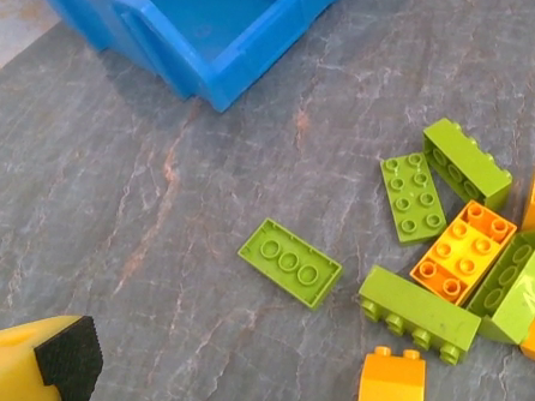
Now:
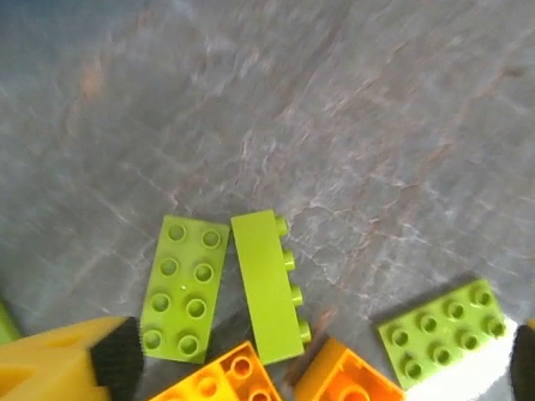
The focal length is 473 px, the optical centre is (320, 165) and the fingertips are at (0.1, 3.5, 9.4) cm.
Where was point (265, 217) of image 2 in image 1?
[443, 122]
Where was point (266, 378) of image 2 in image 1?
[496, 215]
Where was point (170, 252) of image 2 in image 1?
[394, 175]
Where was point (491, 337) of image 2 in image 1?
out of view
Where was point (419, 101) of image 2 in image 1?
[504, 50]
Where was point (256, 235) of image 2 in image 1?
[445, 133]
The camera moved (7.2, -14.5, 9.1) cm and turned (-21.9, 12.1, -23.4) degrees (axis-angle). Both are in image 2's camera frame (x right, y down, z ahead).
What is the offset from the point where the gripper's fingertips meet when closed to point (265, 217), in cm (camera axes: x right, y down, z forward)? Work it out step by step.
Same point in image 1: (443, 122)
Lens distortion: small
Corrected for the turn = (443, 122) rotated by (21.9, -12.1, 23.4) degrees = (394, -29)
Disparity in y = -29 - 217 = -246 px
Pixels from centre = -29 - 165 = -194 px
Depth = (focal length * move down - pixels from centre * move ahead) / disparity = (473 * (-14.5) - (-194) * 9.1) / (-246) = (-6858.5 - (-1765.4)) / (-246) = -5093.1 / (-246) = 20.7 cm
Right of the camera = (x - centre x) * depth / focal length = (265 - 320) * 20.7 / 473 = -2.4 cm
Down from the camera = (y - centre y) * depth / focal length = (217 - 165) * 20.7 / 473 = 2.3 cm
Offset = (right, down, depth) - fingertips = (-2.4, 2.3, 20.7) - (0.1, 3.5, 9.4) = (-2.5, -1.2, 11.3) cm
Between the fingers? no
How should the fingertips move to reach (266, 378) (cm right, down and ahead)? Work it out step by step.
Same point in image 1: (496, 215)
Lens distortion: small
Corrected for the turn = (496, 215) rotated by (21.9, -12.1, 23.4) degrees = (395, 82)
Disparity in y = 82 - 378 = -296 px
Pixels from centre = 82 - 165 = -83 px
Depth = (focal length * move down - pixels from centre * move ahead) / disparity = (473 * (-14.5) - (-83) * 9.1) / (-296) = (-6858.5 - (-755.3)) / (-296) = -6103.2 / (-296) = 20.6 cm
Right of the camera = (x - centre x) * depth / focal length = (266 - 320) * 20.6 / 473 = -2.4 cm
Down from the camera = (y - centre y) * depth / focal length = (378 - 165) * 20.6 / 473 = 9.3 cm
Offset = (right, down, depth) - fingertips = (-2.4, 9.3, 20.6) - (0.1, 3.5, 9.4) = (-2.5, 5.8, 11.2) cm
Between the fingers? no
